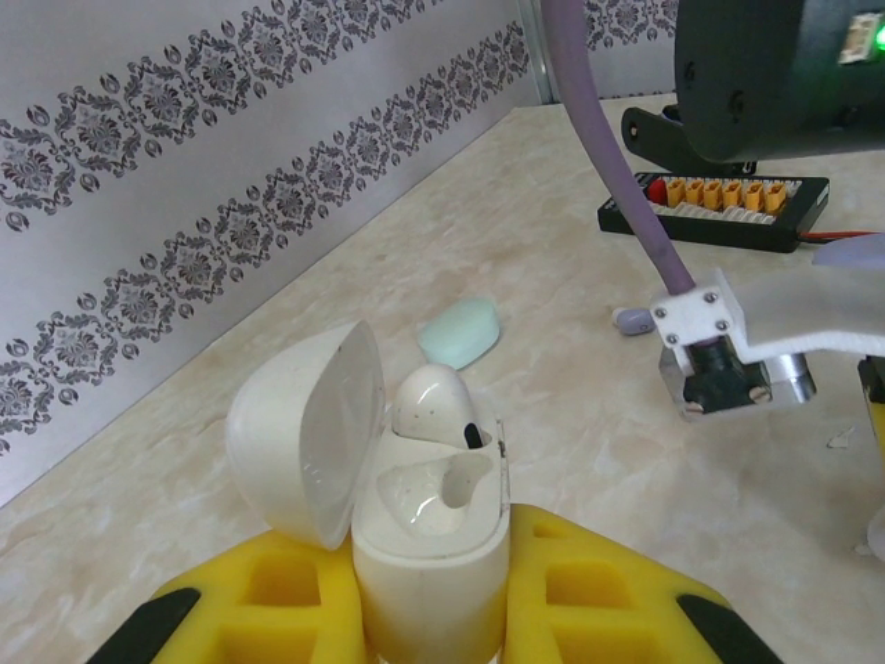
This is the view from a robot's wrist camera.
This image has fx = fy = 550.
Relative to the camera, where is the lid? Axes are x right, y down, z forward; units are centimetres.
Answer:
(-1.6, 1.0, 6.7)
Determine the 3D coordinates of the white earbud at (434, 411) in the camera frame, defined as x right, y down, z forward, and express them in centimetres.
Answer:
(0.0, 1.2, 8.6)
